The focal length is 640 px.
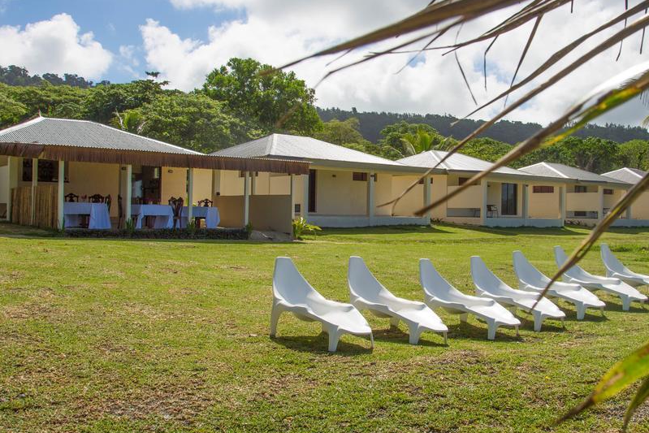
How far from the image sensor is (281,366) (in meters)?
6.79

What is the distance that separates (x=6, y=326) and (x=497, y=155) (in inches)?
1792

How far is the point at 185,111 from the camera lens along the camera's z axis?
38291mm

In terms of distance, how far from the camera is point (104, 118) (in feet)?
164

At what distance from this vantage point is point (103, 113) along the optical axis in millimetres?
49603

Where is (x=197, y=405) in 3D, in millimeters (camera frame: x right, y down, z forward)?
(-1075, 1625, 5686)

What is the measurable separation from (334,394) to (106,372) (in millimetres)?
2228

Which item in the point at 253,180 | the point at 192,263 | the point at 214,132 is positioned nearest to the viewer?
the point at 192,263

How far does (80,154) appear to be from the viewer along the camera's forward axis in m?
17.6

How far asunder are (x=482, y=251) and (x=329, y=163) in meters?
8.06

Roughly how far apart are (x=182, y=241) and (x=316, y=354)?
37.3 ft

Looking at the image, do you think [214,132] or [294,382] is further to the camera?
[214,132]

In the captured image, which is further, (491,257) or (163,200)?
(163,200)

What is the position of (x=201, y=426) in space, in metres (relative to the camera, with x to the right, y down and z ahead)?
(-0.97, 1.67, 5.27)

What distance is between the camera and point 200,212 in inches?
812

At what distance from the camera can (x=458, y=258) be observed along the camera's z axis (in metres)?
17.8

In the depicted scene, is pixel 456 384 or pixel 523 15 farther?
pixel 456 384

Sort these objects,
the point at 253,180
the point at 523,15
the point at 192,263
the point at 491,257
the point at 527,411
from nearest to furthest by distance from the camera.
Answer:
the point at 523,15, the point at 527,411, the point at 192,263, the point at 491,257, the point at 253,180

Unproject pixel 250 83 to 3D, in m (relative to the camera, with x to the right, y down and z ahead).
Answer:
(-6.23, -11.43, 55.45)

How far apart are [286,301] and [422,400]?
292 cm

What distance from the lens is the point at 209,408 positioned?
5.63m

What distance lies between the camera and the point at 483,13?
0.62 metres

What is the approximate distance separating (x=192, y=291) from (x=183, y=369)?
4.32 m
